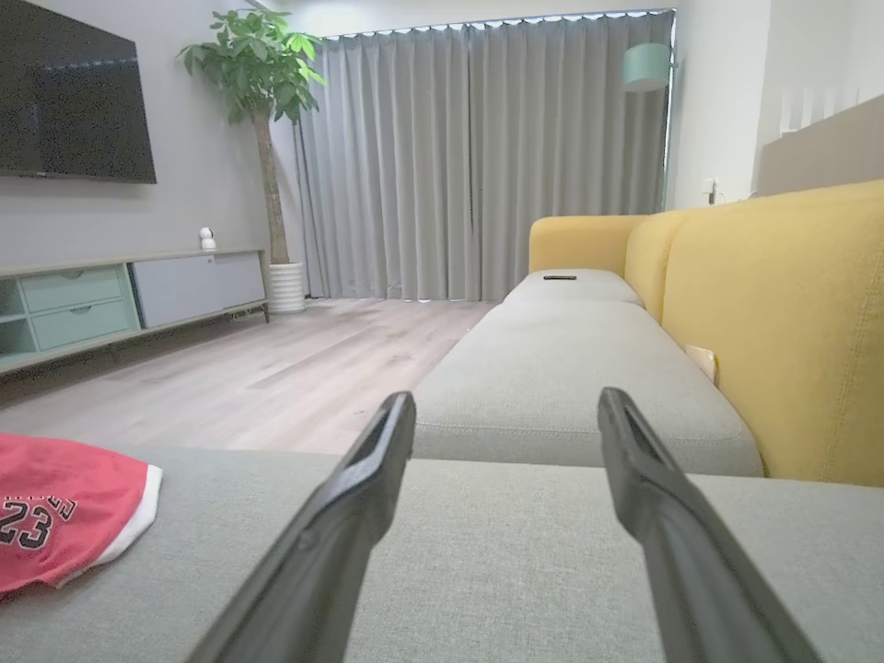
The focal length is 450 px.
Viewing this image upside down (turned, not mirrored), which side of the dark TV at x=20, y=91 is the pale green lamp at x=647, y=69 on, left or right? Return JSON.
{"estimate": "left"}
If crop_x is updated from the yellow backrest at x=878, y=322's center x to the dark TV at x=20, y=91's center x, does the crop move toward the right or left? Return JSON.
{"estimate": "left"}
To keep a tool well away from the pale green lamp at x=647, y=69, on which side of the potted plant at x=257, y=65 should it wait, left or right in the image? Return JSON.
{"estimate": "left"}
If a second camera were placed far out along the first camera's view direction, facing back at it, which object would it see as more distant, the potted plant at x=257, y=65 or the yellow backrest at x=878, y=322? Return JSON.
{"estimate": "the yellow backrest"}
Would shoving the low cabinet at x=49, y=304 rightward bring it closer to the middle of the picture? Return JSON.
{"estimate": "yes"}
